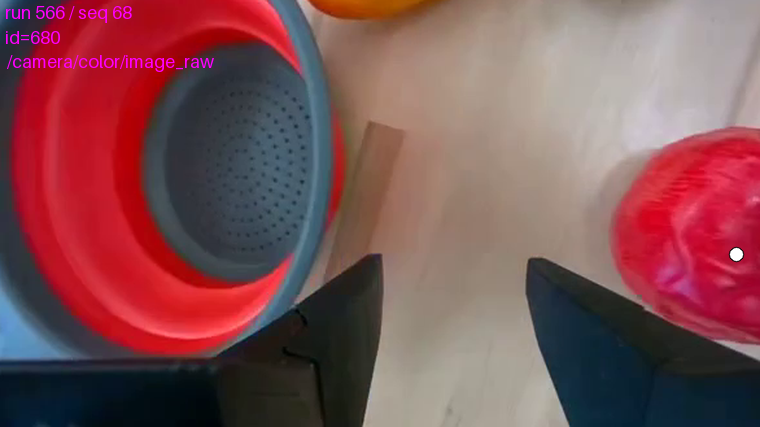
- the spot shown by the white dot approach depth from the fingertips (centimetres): 1.6
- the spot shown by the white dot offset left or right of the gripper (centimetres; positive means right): +8.6
